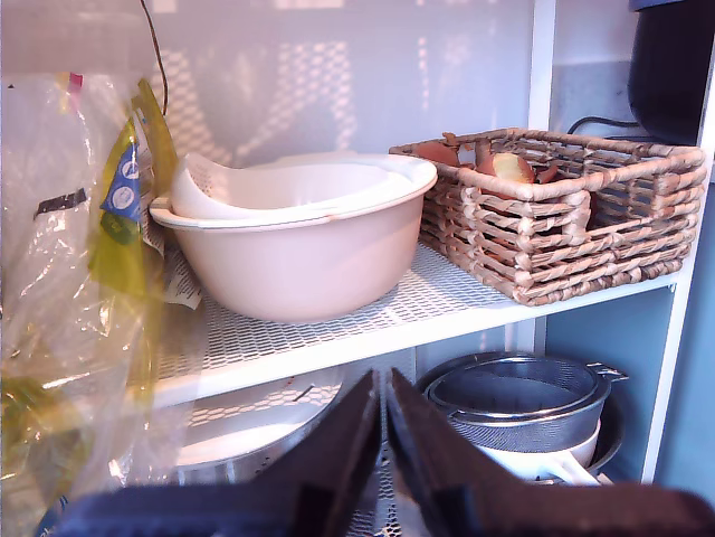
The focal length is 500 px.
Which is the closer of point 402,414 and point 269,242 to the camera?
point 402,414

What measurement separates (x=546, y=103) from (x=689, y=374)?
38.6 cm

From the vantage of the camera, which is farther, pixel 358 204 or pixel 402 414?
pixel 358 204

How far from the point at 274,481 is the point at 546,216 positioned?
37.1 centimetres

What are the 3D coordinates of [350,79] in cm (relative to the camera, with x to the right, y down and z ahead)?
(-2.4, -24.3, 62.0)

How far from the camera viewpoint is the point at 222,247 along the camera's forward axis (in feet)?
1.20

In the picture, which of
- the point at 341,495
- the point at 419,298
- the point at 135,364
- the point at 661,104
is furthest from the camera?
the point at 661,104

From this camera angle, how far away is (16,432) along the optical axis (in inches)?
10.78

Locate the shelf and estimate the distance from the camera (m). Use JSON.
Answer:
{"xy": [369, 324], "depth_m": 0.411}

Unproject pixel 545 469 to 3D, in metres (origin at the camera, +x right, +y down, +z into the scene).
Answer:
(0.194, 0.211, 0.562)

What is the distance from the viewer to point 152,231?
0.37 meters

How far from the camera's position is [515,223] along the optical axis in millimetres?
407

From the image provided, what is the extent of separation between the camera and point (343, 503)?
7.9cm

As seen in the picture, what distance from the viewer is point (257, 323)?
438 millimetres

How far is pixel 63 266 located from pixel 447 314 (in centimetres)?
27.7

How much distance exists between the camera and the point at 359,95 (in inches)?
24.78

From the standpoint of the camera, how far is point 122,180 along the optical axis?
1.109ft

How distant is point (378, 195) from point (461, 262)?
16.7 centimetres
